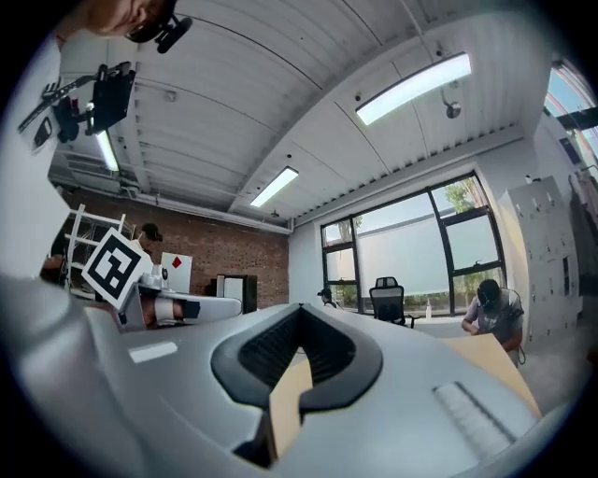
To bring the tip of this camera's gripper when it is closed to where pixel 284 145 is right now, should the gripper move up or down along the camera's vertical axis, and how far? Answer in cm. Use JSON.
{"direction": "up", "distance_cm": 109.2}

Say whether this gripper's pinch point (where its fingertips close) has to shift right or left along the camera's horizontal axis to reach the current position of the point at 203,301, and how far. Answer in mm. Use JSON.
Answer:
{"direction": "left", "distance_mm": 106}

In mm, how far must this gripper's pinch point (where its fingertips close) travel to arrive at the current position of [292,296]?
3948

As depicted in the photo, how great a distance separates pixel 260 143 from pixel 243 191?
37.38 inches

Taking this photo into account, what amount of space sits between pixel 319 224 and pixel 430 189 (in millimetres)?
2576

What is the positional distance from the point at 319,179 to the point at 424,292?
8.676 feet

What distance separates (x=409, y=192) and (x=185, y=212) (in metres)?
4.389

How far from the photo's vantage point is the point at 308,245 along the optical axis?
3.597 m

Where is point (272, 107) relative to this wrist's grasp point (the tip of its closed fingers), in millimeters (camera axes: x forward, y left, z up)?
(1033, 320, 1389)

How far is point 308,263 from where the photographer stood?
11.427 ft

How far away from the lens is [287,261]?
4041 mm

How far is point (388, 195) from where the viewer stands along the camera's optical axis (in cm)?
228.8

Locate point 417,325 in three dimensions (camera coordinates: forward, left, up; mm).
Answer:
(1531, -1671, -1317)

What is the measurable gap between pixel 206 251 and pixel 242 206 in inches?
51.95

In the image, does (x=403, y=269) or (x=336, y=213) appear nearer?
(x=403, y=269)

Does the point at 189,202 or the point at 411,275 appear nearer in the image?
the point at 411,275

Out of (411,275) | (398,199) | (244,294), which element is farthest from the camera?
(398,199)

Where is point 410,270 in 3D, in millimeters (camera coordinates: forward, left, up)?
(2045, -1833, -585)

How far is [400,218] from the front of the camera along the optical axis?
2.325 metres

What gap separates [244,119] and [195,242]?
257.2cm

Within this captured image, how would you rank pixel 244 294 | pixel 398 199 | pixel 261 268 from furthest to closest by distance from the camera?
pixel 261 268 → pixel 398 199 → pixel 244 294

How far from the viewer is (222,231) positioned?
3026mm

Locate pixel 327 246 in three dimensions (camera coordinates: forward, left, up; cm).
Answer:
(348.9, -59.3, -26.7)

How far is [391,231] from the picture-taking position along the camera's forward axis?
2.417m

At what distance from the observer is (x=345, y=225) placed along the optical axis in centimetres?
325.1

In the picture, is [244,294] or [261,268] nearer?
[244,294]

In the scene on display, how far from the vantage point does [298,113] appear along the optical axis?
1.218 meters
